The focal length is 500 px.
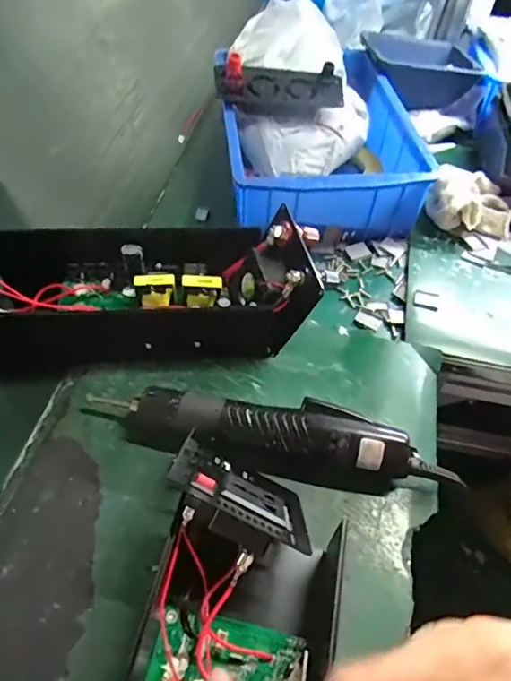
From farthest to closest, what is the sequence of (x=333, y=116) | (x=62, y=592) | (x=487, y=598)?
1. (x=487, y=598)
2. (x=333, y=116)
3. (x=62, y=592)

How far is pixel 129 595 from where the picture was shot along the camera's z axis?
0.313m

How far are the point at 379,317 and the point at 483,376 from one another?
0.107 m

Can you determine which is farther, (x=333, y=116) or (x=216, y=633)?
(x=333, y=116)

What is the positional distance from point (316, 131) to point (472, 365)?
0.292 m

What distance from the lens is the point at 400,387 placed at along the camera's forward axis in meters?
0.415

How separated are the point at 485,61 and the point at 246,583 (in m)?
0.641

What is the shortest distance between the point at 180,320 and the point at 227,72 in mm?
291

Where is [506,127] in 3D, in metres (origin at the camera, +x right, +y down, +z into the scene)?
(0.267, -0.227, 0.535)

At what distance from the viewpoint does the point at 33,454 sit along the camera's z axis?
36.9 centimetres

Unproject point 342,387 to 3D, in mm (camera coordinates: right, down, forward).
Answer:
(73, 39, 418)

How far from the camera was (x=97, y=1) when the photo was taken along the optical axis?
877 millimetres

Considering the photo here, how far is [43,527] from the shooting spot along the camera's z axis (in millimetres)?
335

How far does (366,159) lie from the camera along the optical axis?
0.604 m

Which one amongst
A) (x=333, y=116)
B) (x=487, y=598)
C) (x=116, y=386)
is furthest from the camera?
(x=487, y=598)

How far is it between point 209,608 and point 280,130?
1.488 ft

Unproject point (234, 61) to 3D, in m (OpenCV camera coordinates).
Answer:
(-0.022, -0.286, 0.513)

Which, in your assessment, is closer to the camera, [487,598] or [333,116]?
[333,116]

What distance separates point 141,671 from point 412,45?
2.389 feet

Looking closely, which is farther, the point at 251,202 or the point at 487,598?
the point at 487,598

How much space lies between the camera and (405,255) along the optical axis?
1.693ft

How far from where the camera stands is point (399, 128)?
0.541m

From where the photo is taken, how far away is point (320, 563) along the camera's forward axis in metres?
0.334
